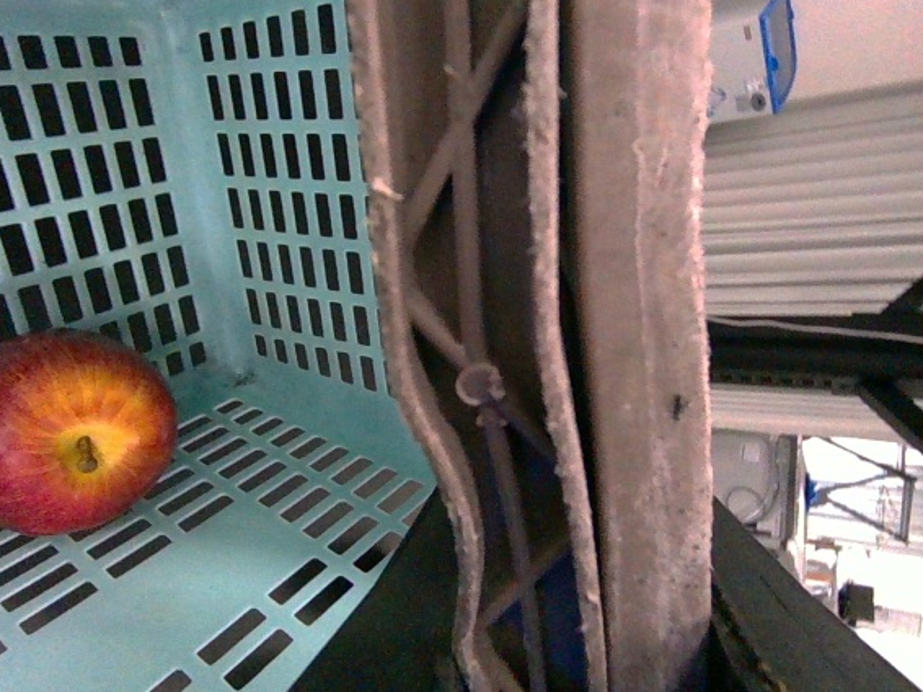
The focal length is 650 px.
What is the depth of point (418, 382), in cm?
7.3
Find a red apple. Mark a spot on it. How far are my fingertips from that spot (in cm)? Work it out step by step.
Where the fingertips would meet: at (554, 445), depth ≈ 10.2 cm
Red apple: at (66, 433), depth ≈ 23.5 cm
Forward = object depth - fingertip depth = 23.5 - 10.2 = 13.3 cm
Right of the fingertips ≈ -16.6 cm
Down from the fingertips ≈ 2.4 cm
Distance = √(forward² + right² + down²) = √(13.3² + (-16.6)² + 2.4²) = 21.4 cm
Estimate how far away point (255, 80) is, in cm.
29.4
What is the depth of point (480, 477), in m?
0.07
